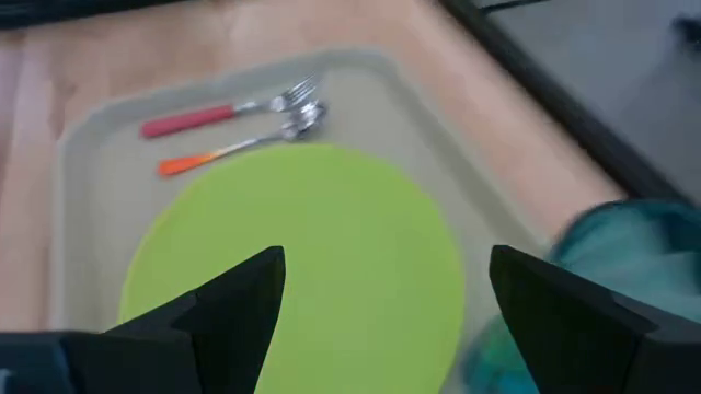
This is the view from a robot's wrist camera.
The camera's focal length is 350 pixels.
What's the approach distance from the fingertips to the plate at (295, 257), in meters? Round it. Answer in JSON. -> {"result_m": 0.15}
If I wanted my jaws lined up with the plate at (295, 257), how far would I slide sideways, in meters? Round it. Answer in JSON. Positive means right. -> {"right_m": -0.06}
